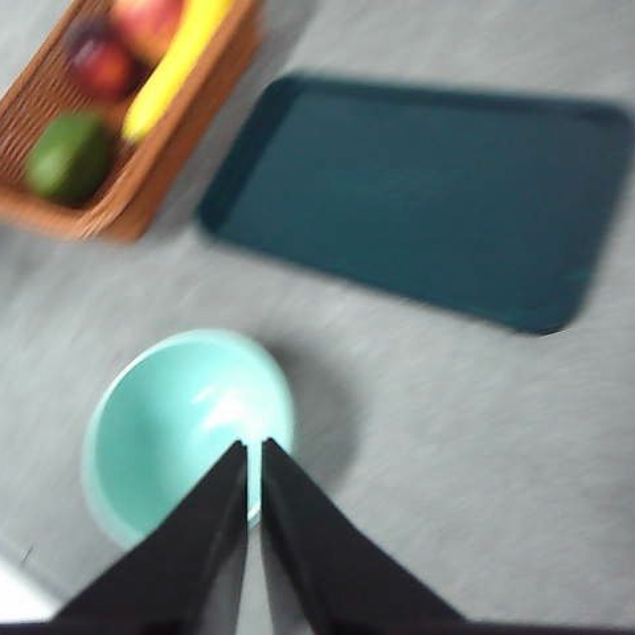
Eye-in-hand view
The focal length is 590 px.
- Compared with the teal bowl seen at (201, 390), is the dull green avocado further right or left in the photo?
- Left.
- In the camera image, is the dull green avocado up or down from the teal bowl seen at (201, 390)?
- Up.
